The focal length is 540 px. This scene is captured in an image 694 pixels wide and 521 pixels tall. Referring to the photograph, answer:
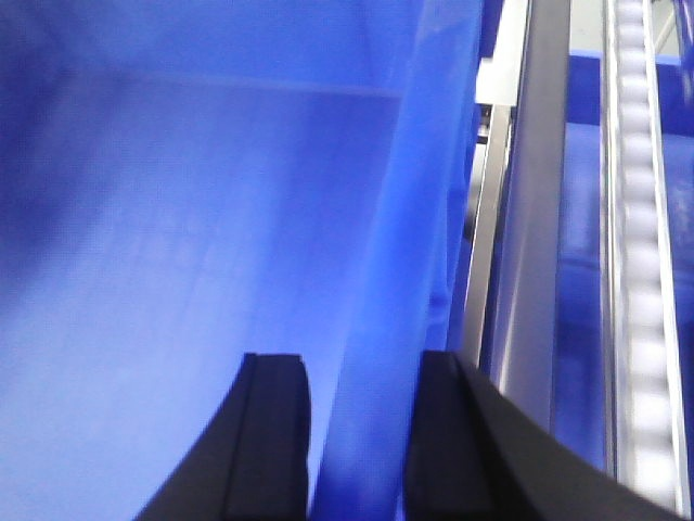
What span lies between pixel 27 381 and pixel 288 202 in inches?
6.50

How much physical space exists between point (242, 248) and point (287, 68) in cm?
11.6

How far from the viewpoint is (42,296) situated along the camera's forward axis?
0.303 m

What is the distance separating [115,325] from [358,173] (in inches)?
6.20

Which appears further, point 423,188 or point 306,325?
point 306,325

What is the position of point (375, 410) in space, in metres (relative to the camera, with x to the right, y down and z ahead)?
(0.006, 0.032, 0.101)

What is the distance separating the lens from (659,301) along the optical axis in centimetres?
36.0

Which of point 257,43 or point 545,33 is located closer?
point 257,43

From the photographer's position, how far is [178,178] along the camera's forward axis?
1.066 ft

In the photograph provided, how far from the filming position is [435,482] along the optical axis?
0.254 ft

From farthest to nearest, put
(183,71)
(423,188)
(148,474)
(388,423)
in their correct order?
1. (183,71)
2. (148,474)
3. (423,188)
4. (388,423)

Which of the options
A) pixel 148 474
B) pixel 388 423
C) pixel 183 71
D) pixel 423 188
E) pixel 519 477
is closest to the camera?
pixel 519 477

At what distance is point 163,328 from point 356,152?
0.483 feet

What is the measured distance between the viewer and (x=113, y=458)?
252 mm

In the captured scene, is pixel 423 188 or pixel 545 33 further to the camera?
pixel 545 33

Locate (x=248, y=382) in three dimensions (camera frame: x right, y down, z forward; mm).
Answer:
(-18, 25, 97)

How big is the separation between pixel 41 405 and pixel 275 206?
0.513 feet

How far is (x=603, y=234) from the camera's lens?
40.7 cm

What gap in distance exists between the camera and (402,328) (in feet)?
0.377

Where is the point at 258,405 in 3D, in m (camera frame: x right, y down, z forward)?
(-0.015, 0.028, 0.091)

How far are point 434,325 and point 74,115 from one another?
271 millimetres

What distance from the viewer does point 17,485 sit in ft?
0.827

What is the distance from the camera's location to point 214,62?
340 millimetres
